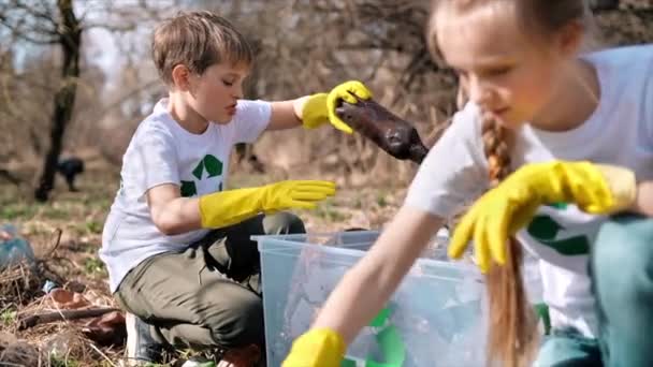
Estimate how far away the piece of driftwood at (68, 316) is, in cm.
239.8
